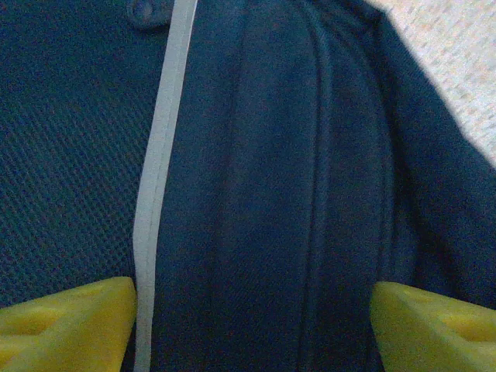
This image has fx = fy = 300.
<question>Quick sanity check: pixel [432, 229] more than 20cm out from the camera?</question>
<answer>nope</answer>
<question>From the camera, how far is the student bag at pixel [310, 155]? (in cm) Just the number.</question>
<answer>10.1</answer>
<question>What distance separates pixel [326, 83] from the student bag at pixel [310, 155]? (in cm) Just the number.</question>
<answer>2.8</answer>
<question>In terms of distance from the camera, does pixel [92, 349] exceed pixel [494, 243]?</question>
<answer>nope</answer>
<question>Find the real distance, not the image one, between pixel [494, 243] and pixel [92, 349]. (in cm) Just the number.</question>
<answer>11.6</answer>
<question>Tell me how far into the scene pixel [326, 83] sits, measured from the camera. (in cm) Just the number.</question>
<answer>10.7</answer>
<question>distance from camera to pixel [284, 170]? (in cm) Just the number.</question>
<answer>10.1</answer>
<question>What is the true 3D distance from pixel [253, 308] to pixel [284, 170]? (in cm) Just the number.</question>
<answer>4.5</answer>
